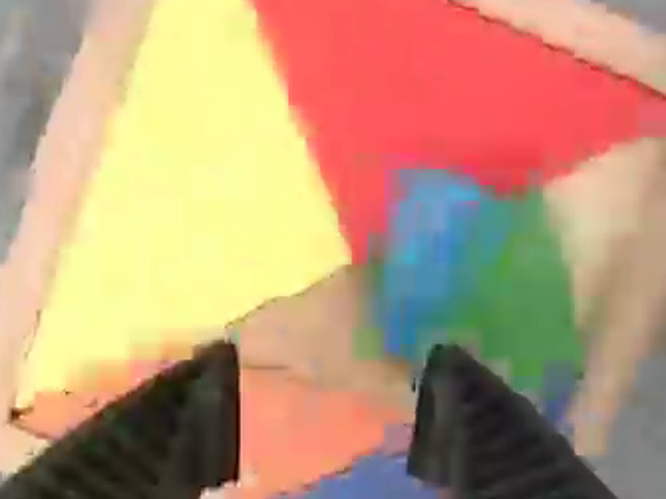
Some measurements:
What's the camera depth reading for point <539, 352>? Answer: 18.0 cm
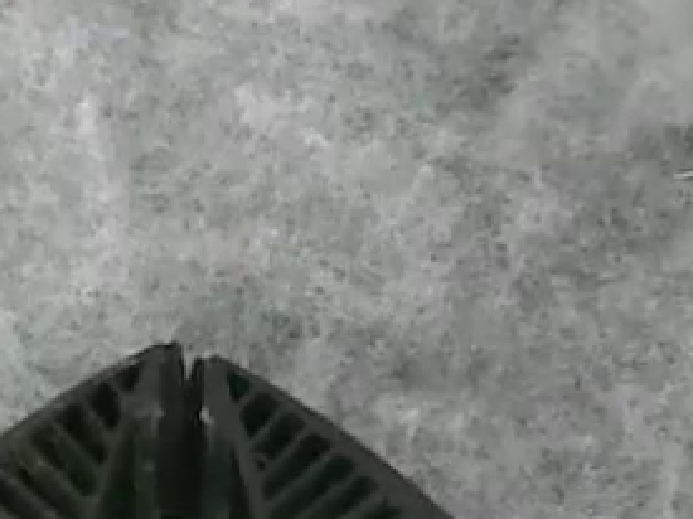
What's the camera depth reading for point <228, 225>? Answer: 13.5 cm
